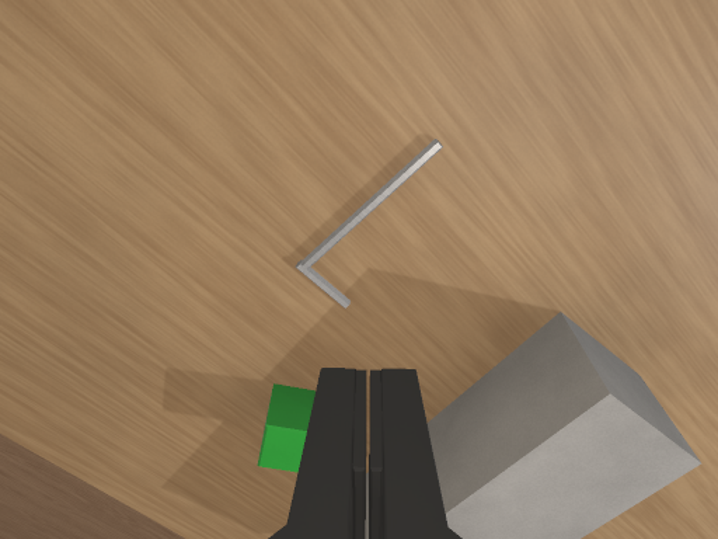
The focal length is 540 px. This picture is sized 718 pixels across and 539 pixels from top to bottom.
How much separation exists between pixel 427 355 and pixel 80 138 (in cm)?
14.7

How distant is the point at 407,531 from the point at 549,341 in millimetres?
140

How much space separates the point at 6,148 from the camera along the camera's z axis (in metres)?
0.174

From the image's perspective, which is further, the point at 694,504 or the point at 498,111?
the point at 694,504

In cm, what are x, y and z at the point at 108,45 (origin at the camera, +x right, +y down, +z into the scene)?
(-7.4, -6.6, 15.9)

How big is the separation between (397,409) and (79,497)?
5.981 feet

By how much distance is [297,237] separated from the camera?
0.626 ft

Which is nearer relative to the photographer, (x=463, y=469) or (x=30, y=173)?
(x=30, y=173)

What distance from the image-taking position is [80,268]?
0.643 feet

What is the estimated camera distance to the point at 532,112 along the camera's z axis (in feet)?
0.558

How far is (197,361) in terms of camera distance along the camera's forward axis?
8.56 inches

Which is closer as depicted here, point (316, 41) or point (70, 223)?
point (316, 41)

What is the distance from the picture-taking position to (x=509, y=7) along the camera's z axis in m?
0.155

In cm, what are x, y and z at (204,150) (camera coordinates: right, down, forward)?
(-5.0, -3.9, 17.5)

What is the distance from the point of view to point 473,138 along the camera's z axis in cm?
17.4

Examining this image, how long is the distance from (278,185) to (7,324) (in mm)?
122

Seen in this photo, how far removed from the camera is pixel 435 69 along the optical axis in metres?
0.163
